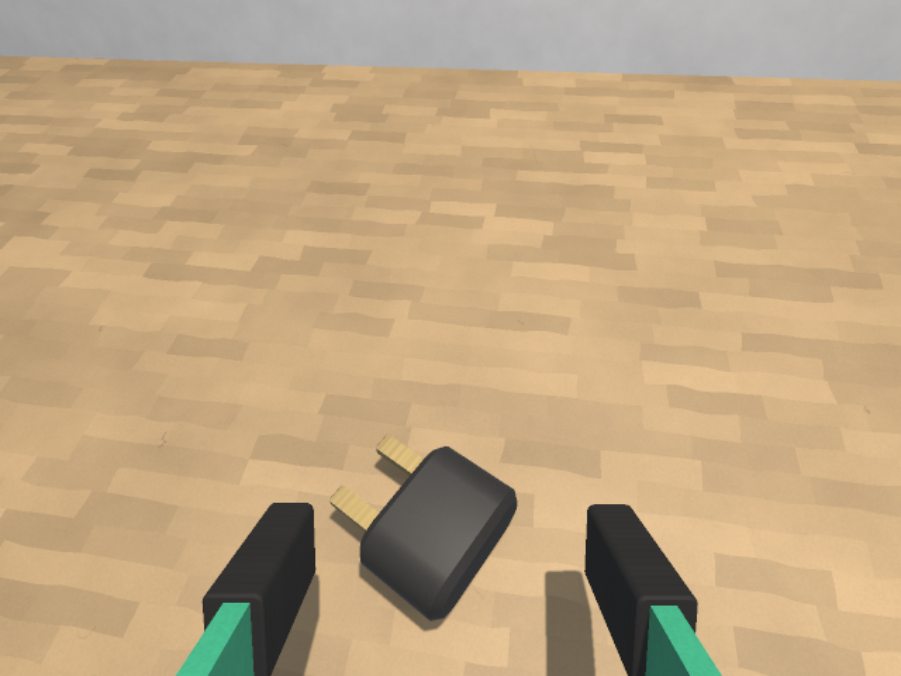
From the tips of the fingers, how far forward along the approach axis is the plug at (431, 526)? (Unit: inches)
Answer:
0.8in
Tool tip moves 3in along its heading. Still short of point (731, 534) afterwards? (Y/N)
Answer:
N
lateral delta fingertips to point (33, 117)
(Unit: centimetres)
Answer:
left by 27.4cm
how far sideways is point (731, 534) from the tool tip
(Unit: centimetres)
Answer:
right by 8.8cm
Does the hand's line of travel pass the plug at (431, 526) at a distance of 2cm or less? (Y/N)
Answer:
Y
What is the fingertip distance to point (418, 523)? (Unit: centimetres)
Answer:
2.3cm
